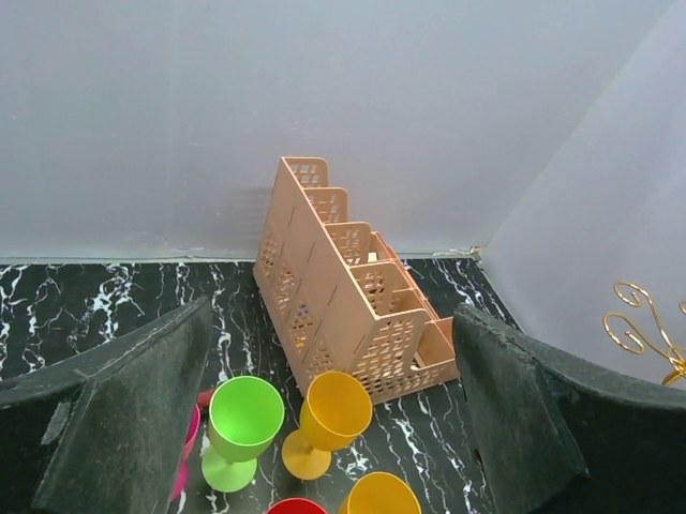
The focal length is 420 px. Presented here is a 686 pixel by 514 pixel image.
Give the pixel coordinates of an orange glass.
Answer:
(330, 414)

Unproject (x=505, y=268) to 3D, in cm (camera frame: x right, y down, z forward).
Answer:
(43.4, 2.1, 107.0)

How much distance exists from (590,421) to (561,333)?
38.02 inches

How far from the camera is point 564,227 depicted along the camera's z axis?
916 millimetres

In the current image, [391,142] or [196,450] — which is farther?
[391,142]

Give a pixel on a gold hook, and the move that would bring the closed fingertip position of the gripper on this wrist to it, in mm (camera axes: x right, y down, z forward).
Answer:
(641, 330), offset (558, 109, 605)

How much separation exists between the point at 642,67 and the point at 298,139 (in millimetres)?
661

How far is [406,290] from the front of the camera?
807mm

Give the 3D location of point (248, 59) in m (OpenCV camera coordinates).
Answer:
(-0.128, -0.294, 0.612)

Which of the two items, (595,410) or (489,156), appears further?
(489,156)

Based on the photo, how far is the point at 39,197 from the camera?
0.660m

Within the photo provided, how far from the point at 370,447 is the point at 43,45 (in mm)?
715

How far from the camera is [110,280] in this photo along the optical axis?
2.384 ft

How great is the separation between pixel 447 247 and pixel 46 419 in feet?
3.557

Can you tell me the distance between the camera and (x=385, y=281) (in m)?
0.583

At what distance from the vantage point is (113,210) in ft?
2.351

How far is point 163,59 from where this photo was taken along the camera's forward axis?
0.577 metres

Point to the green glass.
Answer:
[244, 426]

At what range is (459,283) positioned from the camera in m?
1.008

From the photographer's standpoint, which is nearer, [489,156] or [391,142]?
[391,142]
